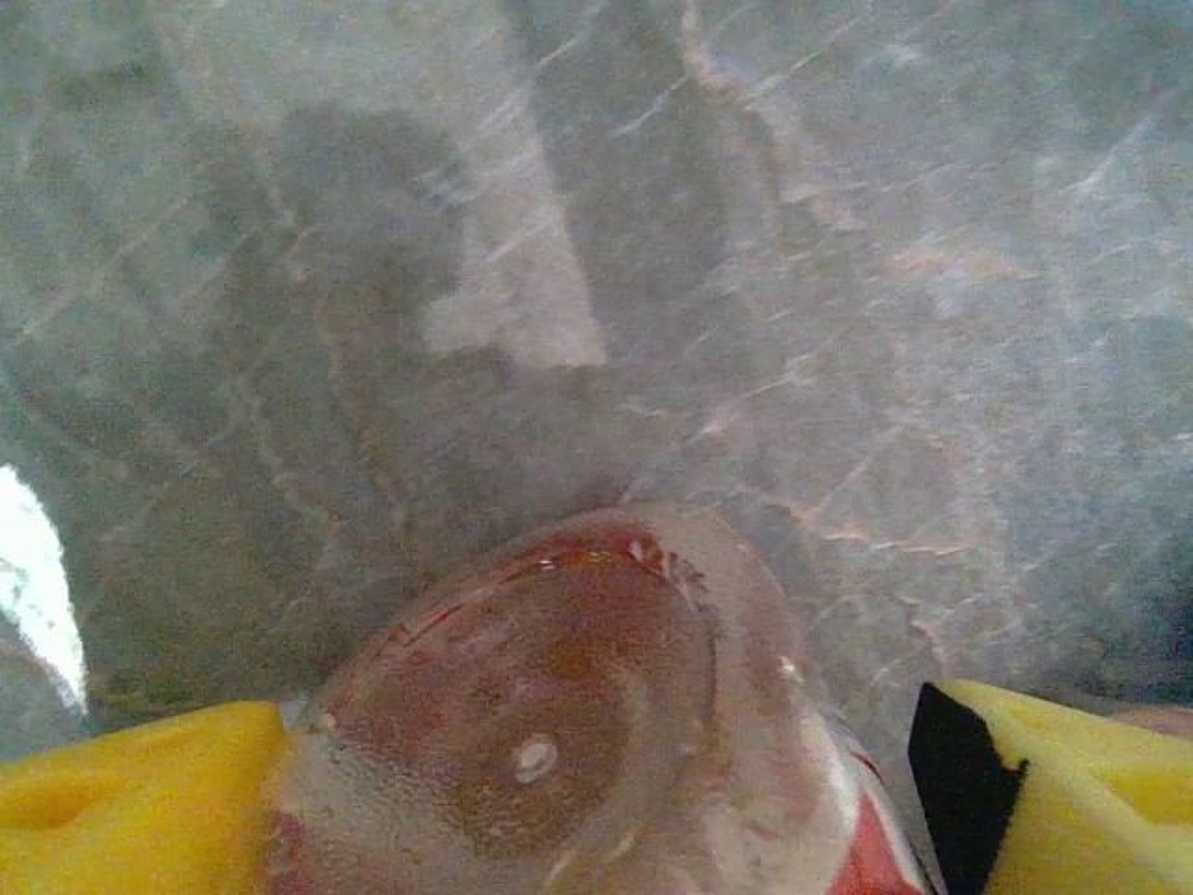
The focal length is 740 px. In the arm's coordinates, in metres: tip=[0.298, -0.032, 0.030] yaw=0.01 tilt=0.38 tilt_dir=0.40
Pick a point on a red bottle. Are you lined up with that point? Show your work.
Red bottle: pixel (541, 737)
Going straight down, the gripper lands at: (548, 633)
Error right in the picture ≈ -0.010 m
Error up in the picture ≈ 0.008 m, after correcting for the viewing angle (in raw pixels, the point is below the landing spot)
Picture right, in the arm's axes = (cos(yaw), sin(yaw)) = (cos(0.01), sin(0.01)) = (1.000, 0.010)
Picture up, in the arm's axes = (-sin(yaw), cos(yaw)) = (-0.010, 1.000)
Move = error right × picture right + error up × picture up = -0.010 × (1.000, 0.010) + 0.008 × (-0.010, 1.000) = (-0.010, 0.008) m
New position = tip + move = (0.298, -0.032) + (-0.010, 0.008) = (0.288, -0.024) m
Distance to move = √((-0.010)² + 0.008²) = 0.013 m
Lined up (within 0.02 m)? 0.013 < 0.02, so yes
